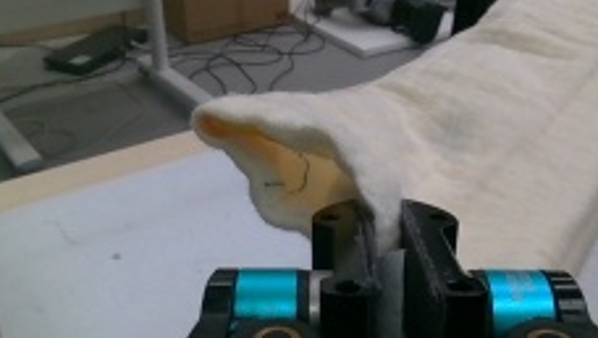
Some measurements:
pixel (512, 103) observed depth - 0.182 m
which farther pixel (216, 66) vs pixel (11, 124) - Pixel (216, 66)
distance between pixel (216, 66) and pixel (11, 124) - 0.782 m
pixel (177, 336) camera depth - 0.324 m
